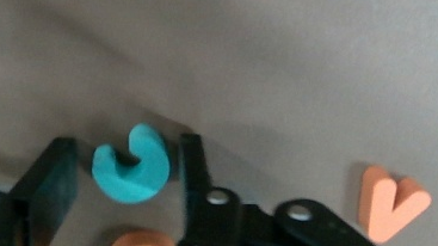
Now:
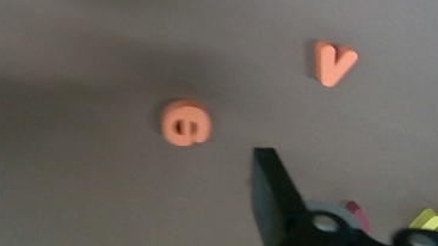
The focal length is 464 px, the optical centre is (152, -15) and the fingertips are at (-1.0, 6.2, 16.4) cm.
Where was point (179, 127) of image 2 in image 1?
out of view
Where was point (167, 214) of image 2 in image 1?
out of view
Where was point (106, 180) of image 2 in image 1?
out of view
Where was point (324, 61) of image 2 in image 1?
[376, 201]
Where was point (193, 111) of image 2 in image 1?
out of view
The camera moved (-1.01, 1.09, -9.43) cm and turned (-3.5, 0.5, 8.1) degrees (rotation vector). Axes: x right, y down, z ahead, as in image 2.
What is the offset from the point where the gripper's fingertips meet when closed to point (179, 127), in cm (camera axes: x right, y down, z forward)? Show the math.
In image 1: out of view, so can't triangulate
Depth by eye: about 25.8 cm
Right of the camera = (x - centre x) * depth / focal length = (179 - 152) * 25.8 / 464 = 1.5 cm
Down from the camera = (y - centre y) * depth / focal length = (127 - (-15)) * 25.8 / 464 = 7.9 cm
Offset = (right, down, depth) - fingertips = (1.5, 7.9, 25.8) - (-1.0, 6.2, 16.4) = (2.5, 1.7, 9.4) cm
Between the fingers? no
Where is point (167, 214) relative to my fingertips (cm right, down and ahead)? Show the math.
In image 1: out of view, so can't triangulate
Depth by eye: about 27.9 cm
Right of the camera = (x - centre x) * depth / focal length = (167 - 152) * 27.9 / 464 = 0.9 cm
Down from the camera = (y - centre y) * depth / focal length = (214 - (-15)) * 27.9 / 464 = 13.8 cm
Offset = (right, down, depth) - fingertips = (0.9, 13.8, 27.9) - (-1.0, 6.2, 16.4) = (1.9, 7.6, 11.5) cm
Between the fingers? no
